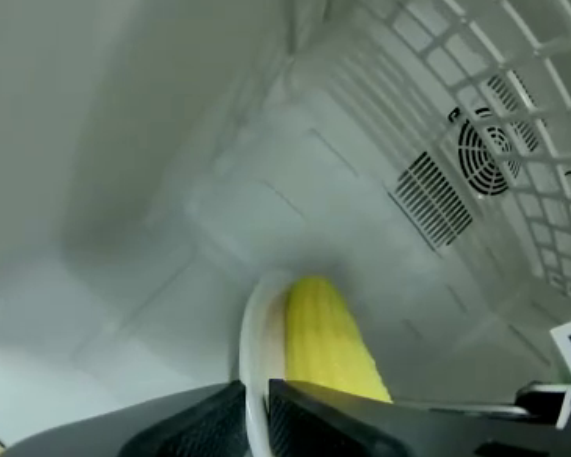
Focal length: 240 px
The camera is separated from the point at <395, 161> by 8.0 inches.
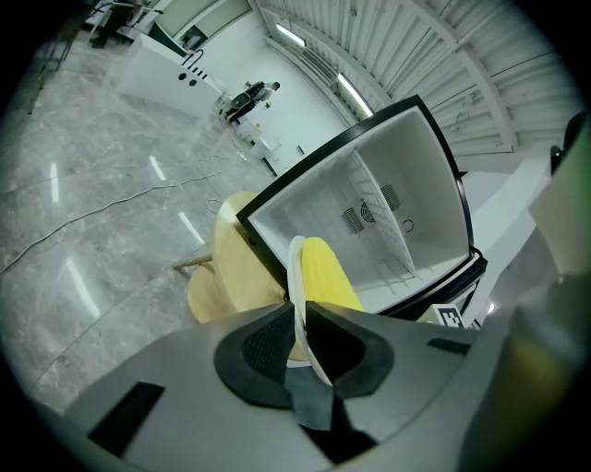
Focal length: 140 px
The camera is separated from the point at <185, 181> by 39.6 inches.
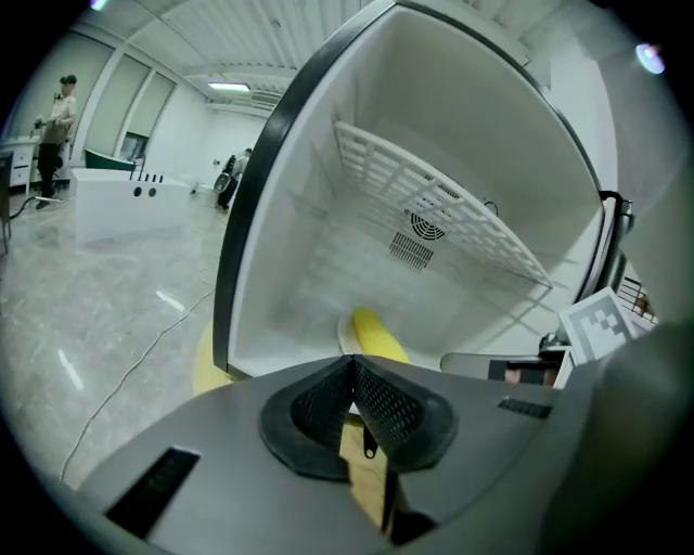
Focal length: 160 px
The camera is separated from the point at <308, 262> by 12.3 inches.
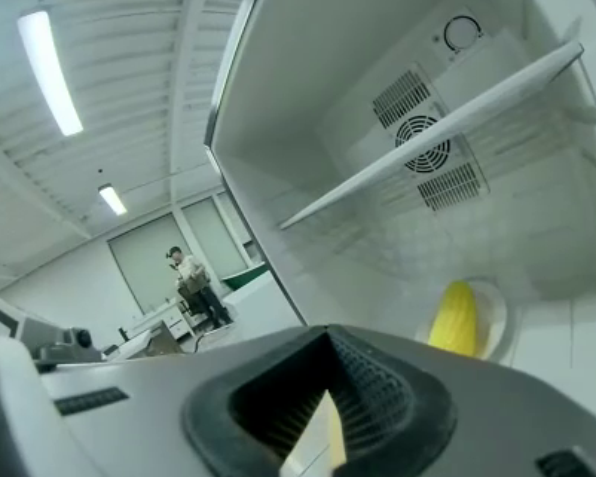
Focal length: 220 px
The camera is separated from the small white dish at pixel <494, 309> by 9.3 inches.
